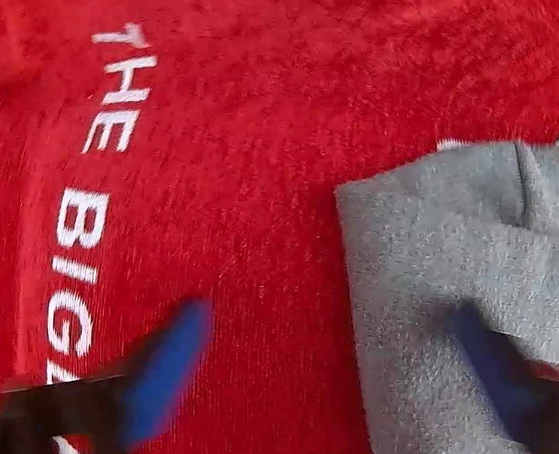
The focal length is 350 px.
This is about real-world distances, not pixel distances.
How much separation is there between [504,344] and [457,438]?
0.183ft

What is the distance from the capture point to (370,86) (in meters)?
0.158

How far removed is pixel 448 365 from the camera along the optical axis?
11.2 centimetres

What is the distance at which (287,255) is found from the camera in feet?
0.476

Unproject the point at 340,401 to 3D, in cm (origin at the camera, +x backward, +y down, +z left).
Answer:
(-13.0, 7.2, -2.3)

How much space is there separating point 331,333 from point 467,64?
13.2 cm

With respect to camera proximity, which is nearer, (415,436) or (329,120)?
(415,436)

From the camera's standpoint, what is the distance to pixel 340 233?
14.6cm

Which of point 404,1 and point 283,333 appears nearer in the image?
point 404,1

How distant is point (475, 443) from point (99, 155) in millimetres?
218

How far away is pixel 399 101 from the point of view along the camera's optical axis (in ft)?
0.522

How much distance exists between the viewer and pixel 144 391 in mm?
81

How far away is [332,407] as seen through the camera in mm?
129

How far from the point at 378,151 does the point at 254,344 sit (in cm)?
10.2

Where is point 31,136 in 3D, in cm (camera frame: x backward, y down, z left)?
(-17.8, -5.2, 16.1)

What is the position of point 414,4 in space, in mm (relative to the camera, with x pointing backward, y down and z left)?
(-100, -80, -47)

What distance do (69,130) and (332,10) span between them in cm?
15.8

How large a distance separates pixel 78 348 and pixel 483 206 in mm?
204

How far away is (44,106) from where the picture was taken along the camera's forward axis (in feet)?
0.587

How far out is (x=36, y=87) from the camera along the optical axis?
0.176 metres
